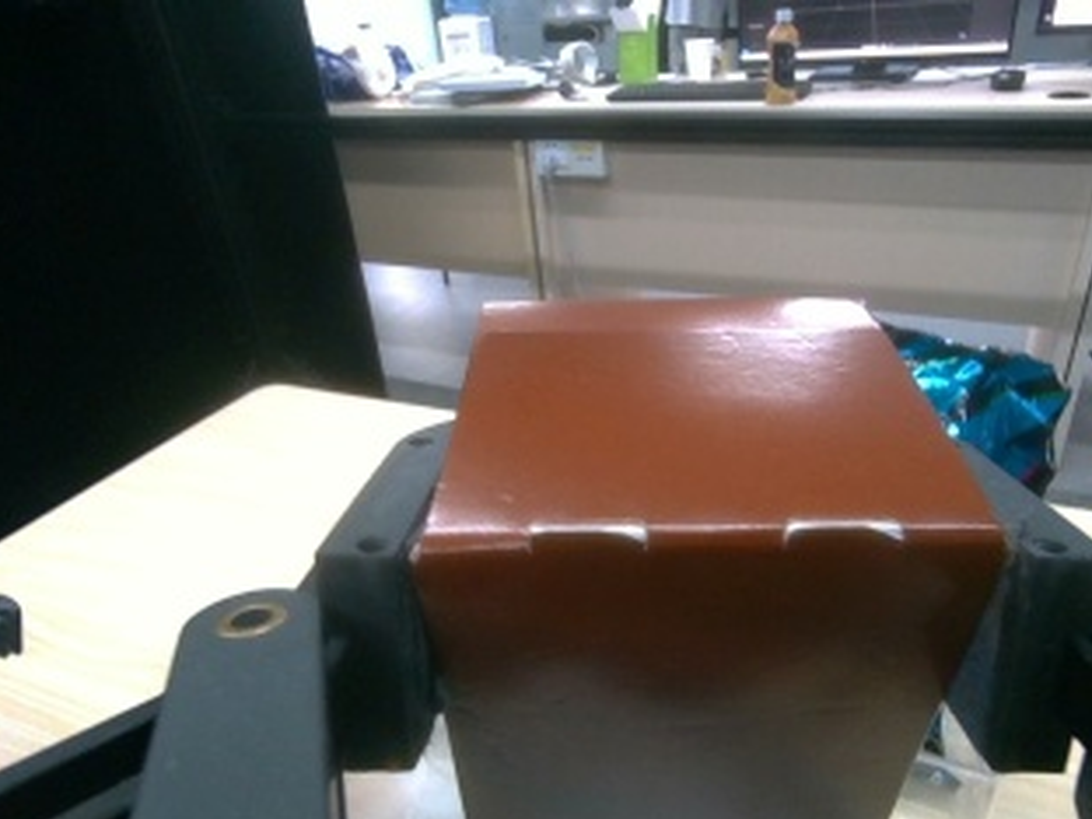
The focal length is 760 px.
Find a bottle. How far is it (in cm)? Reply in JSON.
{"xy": [782, 40], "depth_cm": 141.0}
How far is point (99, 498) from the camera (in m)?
0.619
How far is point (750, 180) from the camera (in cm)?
155.9
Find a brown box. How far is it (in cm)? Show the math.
Pixel: (712, 558)
Edge pixels: (418, 568), (999, 568)
Apparent size = 999 - 418 = 581 px
Real size: about 5.3 cm
Distance = focal length * real size / apparent size = 760 * 5.3 / 581 = 6.9 cm
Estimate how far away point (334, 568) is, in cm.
6.9
